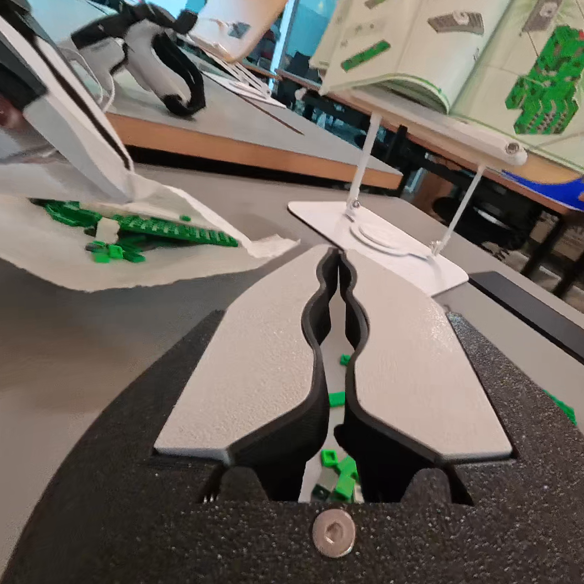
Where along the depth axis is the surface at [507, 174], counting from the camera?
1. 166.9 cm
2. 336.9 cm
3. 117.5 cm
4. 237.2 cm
1. 166.9 cm
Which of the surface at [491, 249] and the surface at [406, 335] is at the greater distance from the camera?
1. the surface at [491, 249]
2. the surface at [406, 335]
1. the surface at [491, 249]
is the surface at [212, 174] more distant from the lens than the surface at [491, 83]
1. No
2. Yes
2. Yes
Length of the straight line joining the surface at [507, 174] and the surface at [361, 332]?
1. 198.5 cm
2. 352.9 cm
1. 198.5 cm
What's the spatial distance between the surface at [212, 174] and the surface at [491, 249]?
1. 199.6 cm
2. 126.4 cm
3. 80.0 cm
1. 199.6 cm
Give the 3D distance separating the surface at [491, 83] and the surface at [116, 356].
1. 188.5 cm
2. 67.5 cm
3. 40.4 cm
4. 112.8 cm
3. 40.4 cm
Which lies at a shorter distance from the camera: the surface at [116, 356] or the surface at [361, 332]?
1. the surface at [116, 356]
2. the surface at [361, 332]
2. the surface at [361, 332]
